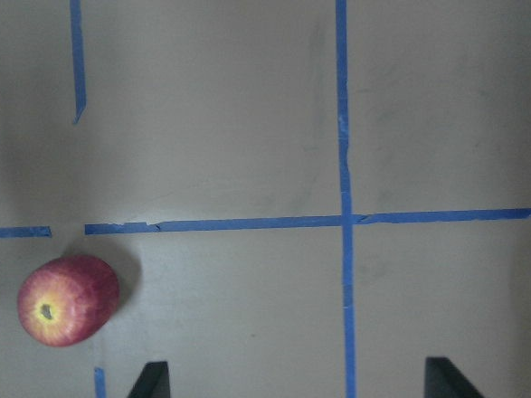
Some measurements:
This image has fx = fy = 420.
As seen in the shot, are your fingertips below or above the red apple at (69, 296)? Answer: Below
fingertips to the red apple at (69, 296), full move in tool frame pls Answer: 0.171m to the left / 0.027m down / 0.180m forward
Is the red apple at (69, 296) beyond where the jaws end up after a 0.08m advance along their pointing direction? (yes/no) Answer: Yes
